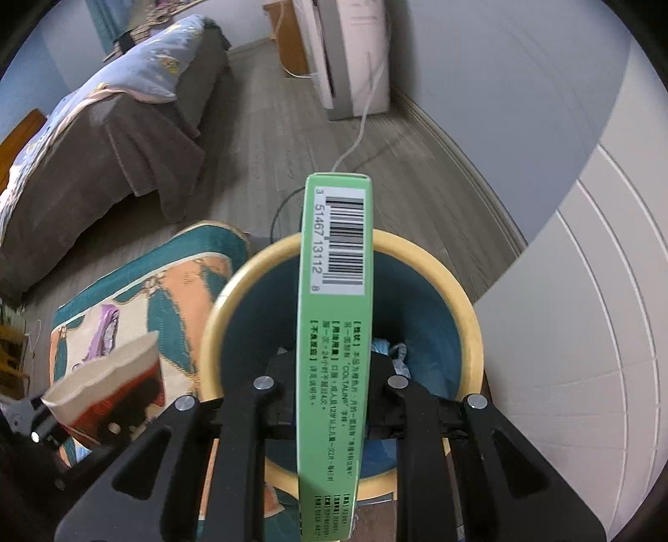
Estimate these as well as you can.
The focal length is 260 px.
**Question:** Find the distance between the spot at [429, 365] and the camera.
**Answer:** Around 0.287 m.

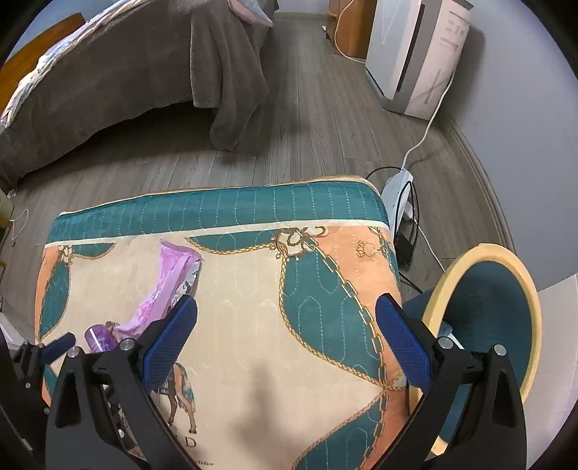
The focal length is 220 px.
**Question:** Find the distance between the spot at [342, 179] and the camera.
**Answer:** Around 0.245 m.

